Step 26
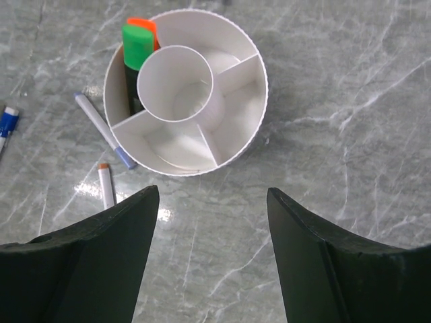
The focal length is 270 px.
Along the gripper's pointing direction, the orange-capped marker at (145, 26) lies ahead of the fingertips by 14.2cm.
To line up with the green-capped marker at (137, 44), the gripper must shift left.
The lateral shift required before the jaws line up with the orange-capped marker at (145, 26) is 5.8cm to the left.
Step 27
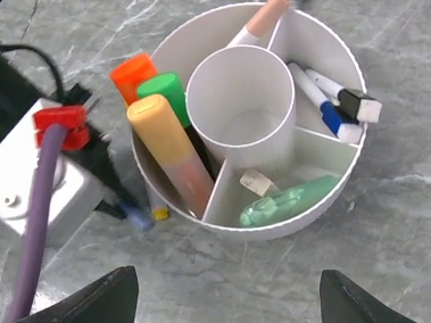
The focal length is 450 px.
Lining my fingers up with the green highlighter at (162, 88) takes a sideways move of 4.0cm to the left.
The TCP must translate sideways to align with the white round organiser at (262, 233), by 1.8cm to the right.
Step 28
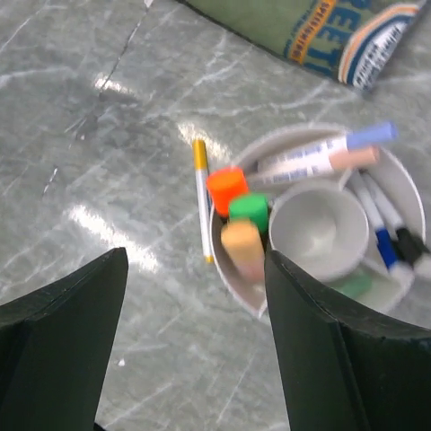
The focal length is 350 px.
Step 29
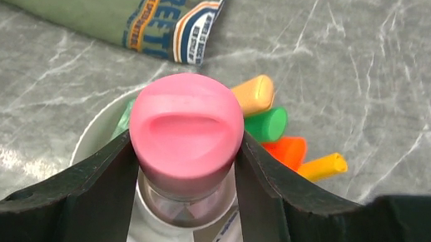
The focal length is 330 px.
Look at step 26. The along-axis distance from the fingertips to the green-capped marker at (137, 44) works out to 12.9cm.
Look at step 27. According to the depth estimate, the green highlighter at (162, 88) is 25.3cm from the camera.
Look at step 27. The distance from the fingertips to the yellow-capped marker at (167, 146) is 12.7cm.
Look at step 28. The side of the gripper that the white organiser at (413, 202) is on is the right.
